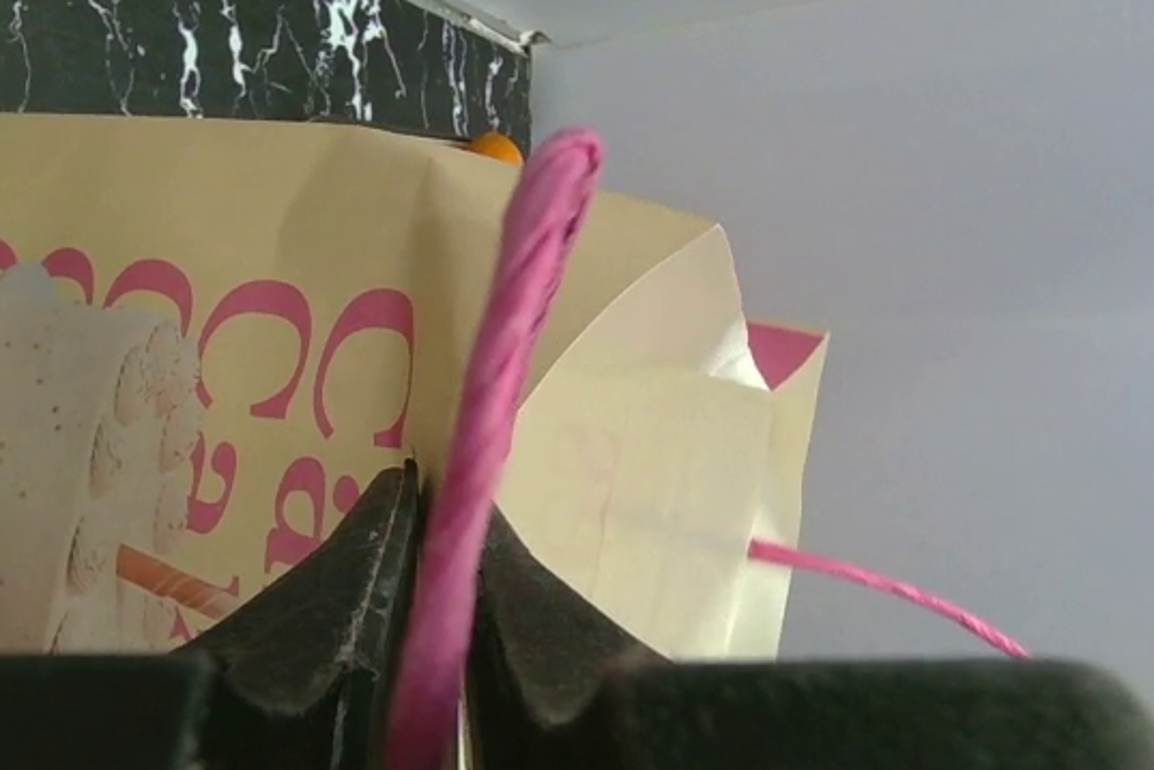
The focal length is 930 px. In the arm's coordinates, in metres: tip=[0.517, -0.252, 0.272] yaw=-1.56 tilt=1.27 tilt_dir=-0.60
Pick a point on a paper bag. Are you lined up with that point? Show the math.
Paper bag: pixel (147, 325)
Going straight down, the gripper lands at: (252, 479)
Error right in the picture: about -0.001 m
Error up in the picture: about 0.028 m
Picture right, in the arm's axes = (cos(yaw), sin(yaw)) = (cos(-1.56), sin(-1.56)) = (0.011, -1.000)
Picture up, in the arm's axes = (-sin(yaw), cos(yaw)) = (1.000, 0.011)
Move = error right * picture right + error up * picture up = -0.001 * (0.011, -1.000) + 0.028 * (1.000, 0.011) = (0.028, 0.001) m
Goal = tip + move = (0.517, -0.252) + (0.028, 0.001) = (0.545, -0.251) m
Length of the move = sqrt(0.028^2 + 0.001^2) = 0.028 m
Lined up (within 0.02 m)? 0.028 >= 0.02, so no
